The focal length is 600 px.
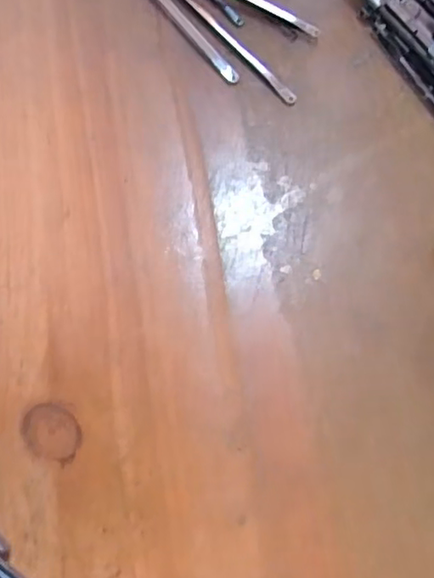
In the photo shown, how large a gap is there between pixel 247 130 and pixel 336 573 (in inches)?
5.87

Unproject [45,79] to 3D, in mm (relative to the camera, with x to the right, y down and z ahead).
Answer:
(-73, -88, 236)

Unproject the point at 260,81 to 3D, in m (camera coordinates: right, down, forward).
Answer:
(0.018, -0.087, 0.240)

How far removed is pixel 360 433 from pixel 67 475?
0.320 ft

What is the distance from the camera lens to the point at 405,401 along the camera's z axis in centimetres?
22.5

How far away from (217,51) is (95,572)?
0.622 ft

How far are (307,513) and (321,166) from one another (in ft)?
0.388

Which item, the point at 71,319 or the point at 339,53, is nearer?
the point at 71,319

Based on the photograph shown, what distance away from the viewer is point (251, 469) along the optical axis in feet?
0.722

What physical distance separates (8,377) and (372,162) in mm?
158

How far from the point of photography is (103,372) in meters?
0.220

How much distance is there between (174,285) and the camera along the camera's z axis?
22.4 cm

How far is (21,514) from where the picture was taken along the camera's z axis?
212 mm

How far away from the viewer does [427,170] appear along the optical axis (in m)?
0.241

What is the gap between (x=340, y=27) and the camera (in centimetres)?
24.8

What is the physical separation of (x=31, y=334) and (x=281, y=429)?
0.092m

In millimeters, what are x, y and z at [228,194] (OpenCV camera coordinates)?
(4, -38, 231)

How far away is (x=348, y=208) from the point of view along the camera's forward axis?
23.6 centimetres

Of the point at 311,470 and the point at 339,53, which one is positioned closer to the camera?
the point at 311,470

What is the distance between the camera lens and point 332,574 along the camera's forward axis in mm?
215
